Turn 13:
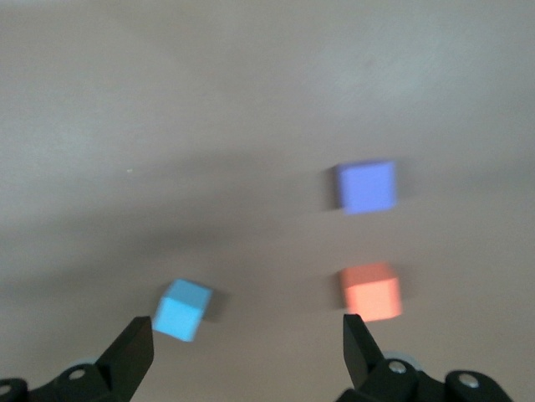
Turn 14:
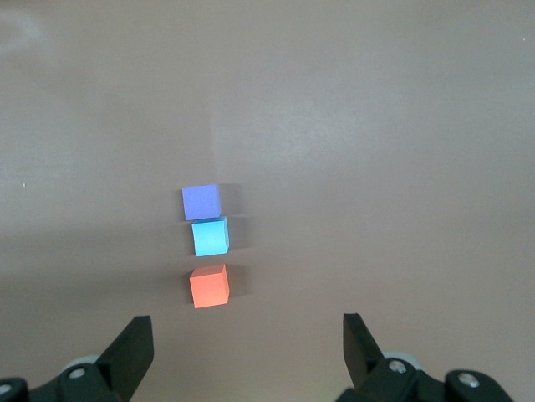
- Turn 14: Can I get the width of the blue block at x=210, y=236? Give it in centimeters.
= 6.5
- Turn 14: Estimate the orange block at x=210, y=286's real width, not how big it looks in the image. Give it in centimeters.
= 7.2
